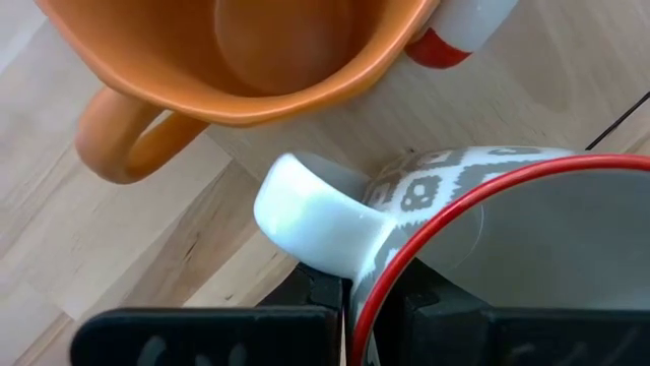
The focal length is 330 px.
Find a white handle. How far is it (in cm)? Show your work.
Position in the image: (315, 219)
Endpoints: (264, 182), (380, 243)
Apparent size = sqrt((380 - 264)^2 + (243 - 182)^2) = 131 px
Real size: about 2.9 cm
Depth = focal length * real size / apparent size = 330 * 2.9 / 131 = 7.3 cm
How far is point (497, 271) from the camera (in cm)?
12.4
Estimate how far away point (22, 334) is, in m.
0.230
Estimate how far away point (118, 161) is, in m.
0.088
